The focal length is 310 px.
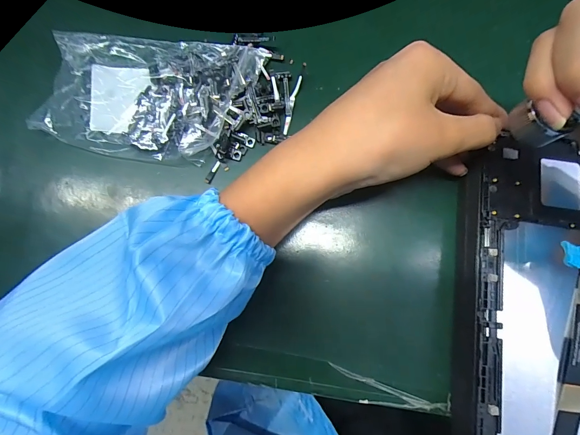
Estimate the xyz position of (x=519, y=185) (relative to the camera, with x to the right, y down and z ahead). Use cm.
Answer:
(14.6, -2.0, 19.6)

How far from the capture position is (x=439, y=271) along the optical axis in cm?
21.1

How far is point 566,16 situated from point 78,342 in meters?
0.237

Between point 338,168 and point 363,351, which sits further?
point 363,351

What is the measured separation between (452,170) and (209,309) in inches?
7.10

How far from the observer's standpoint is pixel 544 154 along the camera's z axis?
20.2 cm

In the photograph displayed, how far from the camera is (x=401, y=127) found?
0.492ft

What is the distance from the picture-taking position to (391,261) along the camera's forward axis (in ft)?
0.705

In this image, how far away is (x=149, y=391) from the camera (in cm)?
14.0

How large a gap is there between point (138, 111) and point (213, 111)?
0.189 ft

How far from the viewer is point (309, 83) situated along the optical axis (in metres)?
0.230

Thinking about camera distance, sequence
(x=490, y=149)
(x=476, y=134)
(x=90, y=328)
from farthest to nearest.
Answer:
1. (x=490, y=149)
2. (x=476, y=134)
3. (x=90, y=328)

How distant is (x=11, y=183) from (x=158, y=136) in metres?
0.221

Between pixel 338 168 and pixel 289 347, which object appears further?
pixel 289 347

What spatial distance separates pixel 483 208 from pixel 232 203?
0.157 meters

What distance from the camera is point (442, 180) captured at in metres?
0.223

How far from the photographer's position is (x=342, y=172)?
0.484 feet

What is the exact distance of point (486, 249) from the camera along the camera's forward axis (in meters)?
0.190

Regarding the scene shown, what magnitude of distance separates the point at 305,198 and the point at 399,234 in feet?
0.331

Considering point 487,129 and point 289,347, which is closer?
point 487,129

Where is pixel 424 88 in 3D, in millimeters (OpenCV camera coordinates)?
(69, -66, 158)

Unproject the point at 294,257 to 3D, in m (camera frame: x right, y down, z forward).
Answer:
(0.003, 0.027, 0.211)

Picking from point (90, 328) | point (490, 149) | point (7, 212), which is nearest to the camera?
point (90, 328)
